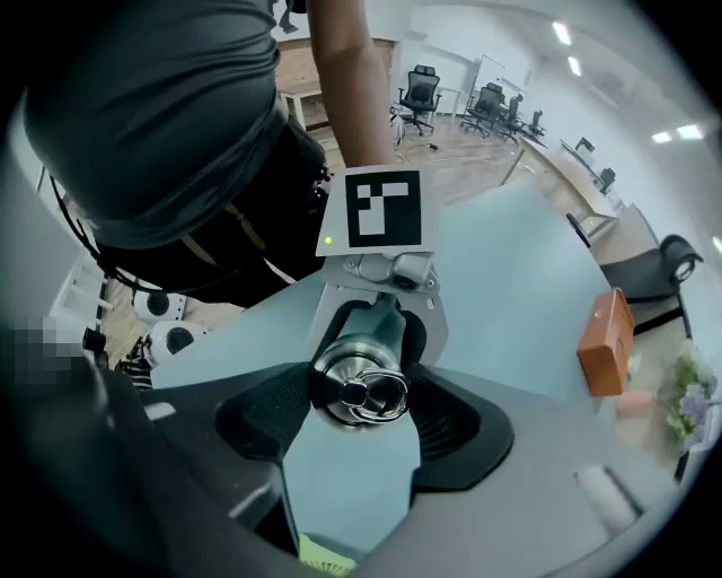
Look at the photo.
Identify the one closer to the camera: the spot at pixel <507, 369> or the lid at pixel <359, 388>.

the lid at pixel <359, 388>

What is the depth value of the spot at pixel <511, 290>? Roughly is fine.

26 cm

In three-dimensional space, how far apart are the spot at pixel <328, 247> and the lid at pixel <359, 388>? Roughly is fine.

9 cm

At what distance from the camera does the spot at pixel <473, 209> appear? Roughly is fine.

34 cm

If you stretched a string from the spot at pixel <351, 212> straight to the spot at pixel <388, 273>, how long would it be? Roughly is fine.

5 cm

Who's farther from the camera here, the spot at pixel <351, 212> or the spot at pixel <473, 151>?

the spot at pixel <473, 151>

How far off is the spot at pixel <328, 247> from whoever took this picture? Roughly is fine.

11 cm

